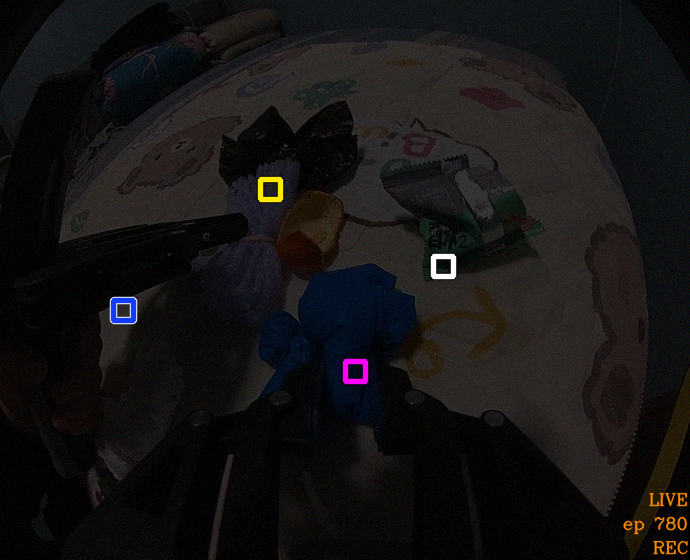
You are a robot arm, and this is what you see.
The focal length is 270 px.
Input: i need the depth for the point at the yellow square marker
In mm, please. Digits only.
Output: 173
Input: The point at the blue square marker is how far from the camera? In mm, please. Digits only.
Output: 171
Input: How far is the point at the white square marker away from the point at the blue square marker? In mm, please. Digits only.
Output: 256
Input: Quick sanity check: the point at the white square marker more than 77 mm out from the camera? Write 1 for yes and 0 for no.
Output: 1
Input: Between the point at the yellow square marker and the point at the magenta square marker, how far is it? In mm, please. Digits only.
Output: 134
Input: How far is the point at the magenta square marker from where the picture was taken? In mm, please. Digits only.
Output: 103
